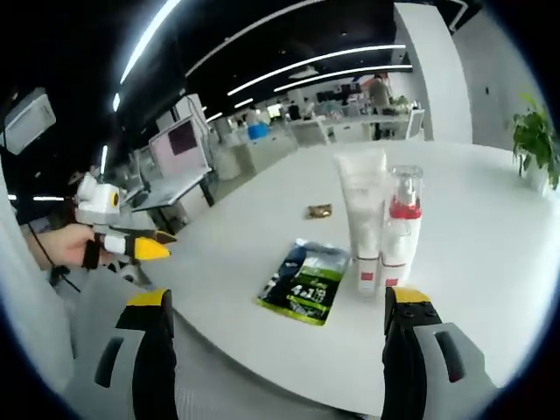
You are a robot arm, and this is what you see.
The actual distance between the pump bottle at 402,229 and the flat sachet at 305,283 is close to 173 millimetres.
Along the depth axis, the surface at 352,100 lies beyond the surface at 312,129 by 1655 millimetres.
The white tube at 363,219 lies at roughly 193 millimetres from the camera.
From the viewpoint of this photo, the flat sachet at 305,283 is 272 millimetres away.
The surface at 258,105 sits 4263 millimetres from the camera.
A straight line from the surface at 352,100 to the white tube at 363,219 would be 4572 millimetres long.
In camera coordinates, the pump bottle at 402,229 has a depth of 149 millimetres.
